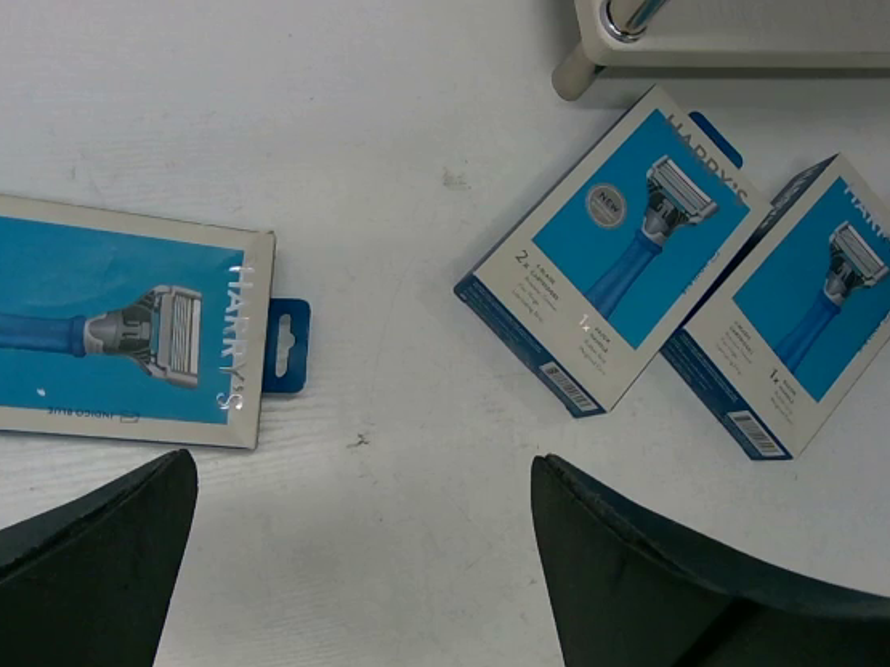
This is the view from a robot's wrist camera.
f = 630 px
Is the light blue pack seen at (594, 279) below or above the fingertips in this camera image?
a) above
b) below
a
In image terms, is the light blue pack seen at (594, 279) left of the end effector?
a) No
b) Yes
a
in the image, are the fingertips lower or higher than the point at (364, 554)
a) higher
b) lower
a
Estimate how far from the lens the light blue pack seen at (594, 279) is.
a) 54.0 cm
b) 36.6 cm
b
